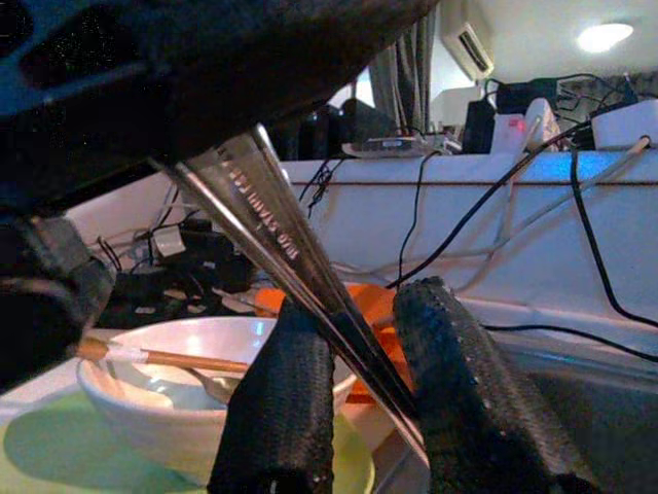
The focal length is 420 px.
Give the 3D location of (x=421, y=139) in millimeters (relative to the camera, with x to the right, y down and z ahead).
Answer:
(118, -135, 534)

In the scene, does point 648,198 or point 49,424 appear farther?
point 648,198

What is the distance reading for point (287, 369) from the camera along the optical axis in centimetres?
6.8

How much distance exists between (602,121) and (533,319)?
238mm

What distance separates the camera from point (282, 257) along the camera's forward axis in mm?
73

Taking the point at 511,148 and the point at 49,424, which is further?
the point at 511,148

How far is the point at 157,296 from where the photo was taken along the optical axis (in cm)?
51.4

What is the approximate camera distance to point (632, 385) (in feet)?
1.30

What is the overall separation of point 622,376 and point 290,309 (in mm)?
457

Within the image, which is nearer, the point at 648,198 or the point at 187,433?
the point at 187,433

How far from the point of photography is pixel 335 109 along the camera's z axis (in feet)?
2.36

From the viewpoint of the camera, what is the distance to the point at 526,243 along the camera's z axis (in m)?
0.52

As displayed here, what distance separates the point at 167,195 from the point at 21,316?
808mm

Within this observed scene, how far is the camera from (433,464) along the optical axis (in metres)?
0.07

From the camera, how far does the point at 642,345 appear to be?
17.69 inches

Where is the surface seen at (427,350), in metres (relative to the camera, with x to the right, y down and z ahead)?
(0.018, 0.020, 0.078)

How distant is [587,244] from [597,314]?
3.25 inches
